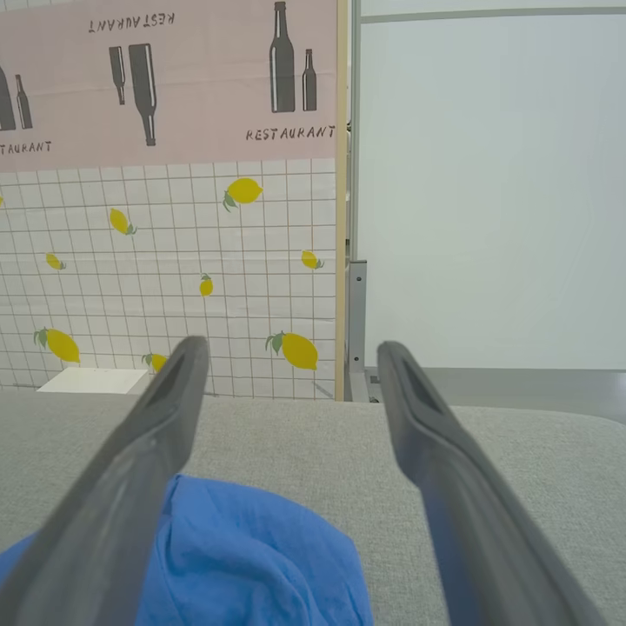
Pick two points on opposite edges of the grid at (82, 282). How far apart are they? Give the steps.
Real span ≈ 47.2 cm
Edges: (81, 169), (84, 365)
Apparent span = √((84 − 81)² + (365 − 169)²) = 196 px
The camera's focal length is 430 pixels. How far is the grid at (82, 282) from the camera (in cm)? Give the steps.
Depth = focal length × real span ÷ apparent span = 430 × 47.2 ÷ 196 = 103.6 cm
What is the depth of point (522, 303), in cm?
103.8
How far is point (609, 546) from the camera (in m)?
0.273
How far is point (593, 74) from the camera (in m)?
0.866
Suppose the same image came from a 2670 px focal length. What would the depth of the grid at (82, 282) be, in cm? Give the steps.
Depth = focal length × real span ÷ apparent span = 2670 × 47.2 ÷ 196 = 643.0 cm
